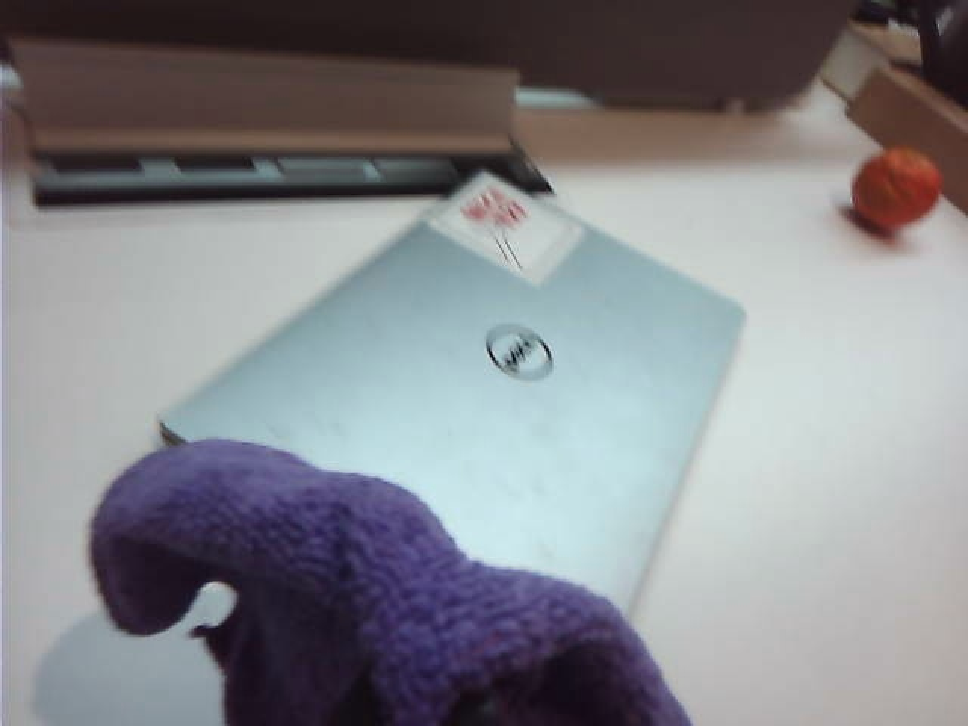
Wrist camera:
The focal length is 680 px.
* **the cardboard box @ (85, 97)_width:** 0.069 metres.
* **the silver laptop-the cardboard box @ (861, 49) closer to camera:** The silver laptop.
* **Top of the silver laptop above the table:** 0.021 metres.
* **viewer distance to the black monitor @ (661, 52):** 0.679 metres.
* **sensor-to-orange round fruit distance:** 0.649 metres.
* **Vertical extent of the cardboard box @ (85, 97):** 0.054 metres.
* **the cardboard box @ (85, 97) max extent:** 0.370 metres.
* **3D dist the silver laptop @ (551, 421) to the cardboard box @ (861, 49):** 0.825 metres.
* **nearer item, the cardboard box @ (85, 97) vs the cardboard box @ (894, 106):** The cardboard box @ (85, 97).
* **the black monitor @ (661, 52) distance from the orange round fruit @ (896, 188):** 0.258 metres.
